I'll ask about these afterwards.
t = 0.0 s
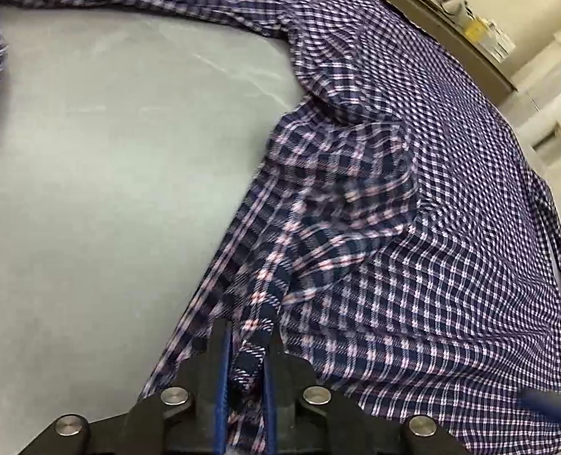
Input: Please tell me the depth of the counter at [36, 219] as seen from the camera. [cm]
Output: 13.5
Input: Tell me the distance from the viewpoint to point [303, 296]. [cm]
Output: 16.2
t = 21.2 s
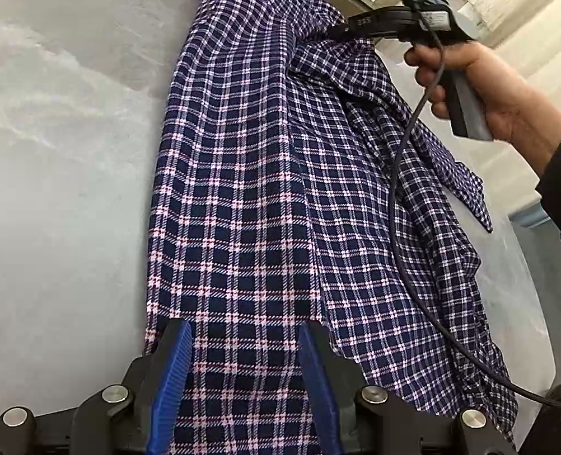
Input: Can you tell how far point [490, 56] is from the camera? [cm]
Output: 24.1
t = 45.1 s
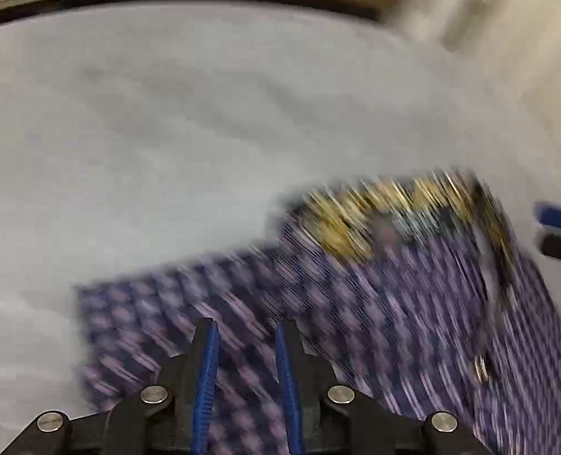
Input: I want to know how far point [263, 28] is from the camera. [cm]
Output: 32.2
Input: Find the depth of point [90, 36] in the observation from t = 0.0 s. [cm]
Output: 20.0
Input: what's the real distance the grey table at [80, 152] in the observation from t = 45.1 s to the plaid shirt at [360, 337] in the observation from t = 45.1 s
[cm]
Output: 19.3
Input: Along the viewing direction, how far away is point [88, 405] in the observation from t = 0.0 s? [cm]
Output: 11.3
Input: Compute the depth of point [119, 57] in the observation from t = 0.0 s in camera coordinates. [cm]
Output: 20.3
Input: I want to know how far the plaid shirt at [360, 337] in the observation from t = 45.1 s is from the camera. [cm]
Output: 16.6
